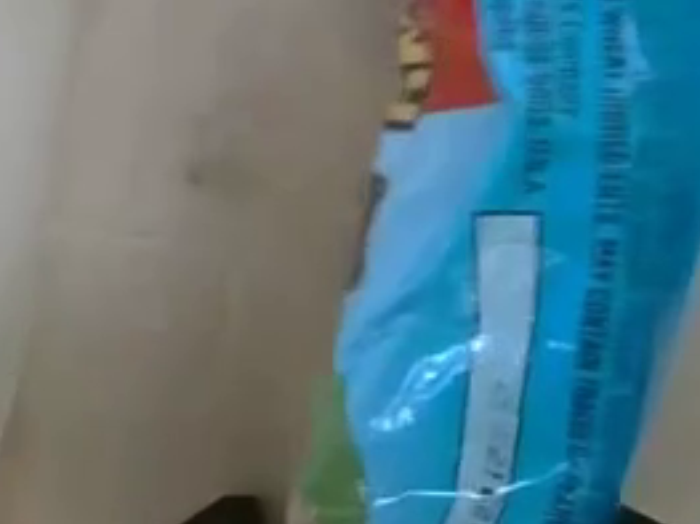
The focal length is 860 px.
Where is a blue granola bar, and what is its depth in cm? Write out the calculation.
Pixel: (523, 413)
Endpoints: (337, 339), (648, 400)
Span in the image = sqrt((648 - 337)^2 + (400 - 339)^2) = 317 px
Real span ≈ 3.1 cm
Depth = focal length * real span / span in the image = 860 * 3.1 / 317 = 8.4 cm
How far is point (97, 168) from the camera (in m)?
0.098
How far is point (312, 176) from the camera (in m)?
0.098
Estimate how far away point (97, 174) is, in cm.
9.8
